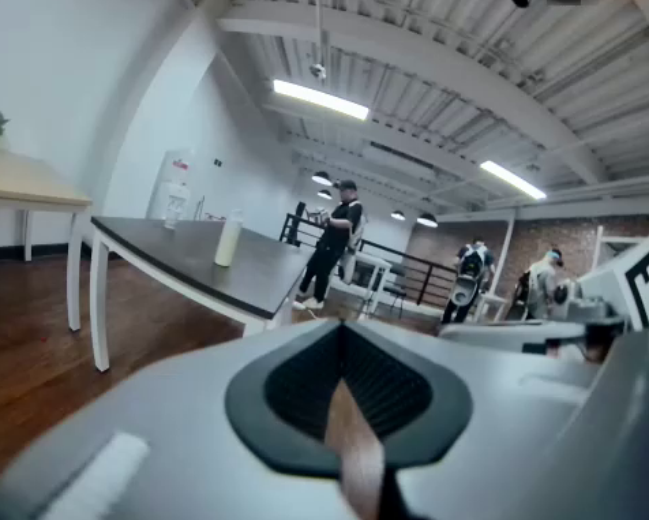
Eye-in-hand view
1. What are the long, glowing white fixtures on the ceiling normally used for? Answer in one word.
Lighting
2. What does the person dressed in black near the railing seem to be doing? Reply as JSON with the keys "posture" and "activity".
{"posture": "standing", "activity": "holding something in front of them"}
3. Looking at this photo, what's the depth of the bottle located at (x=228, y=244)? Give it in m. Answer in JSON.
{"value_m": 0.69}
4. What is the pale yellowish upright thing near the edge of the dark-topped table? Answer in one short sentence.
It is a bottle.
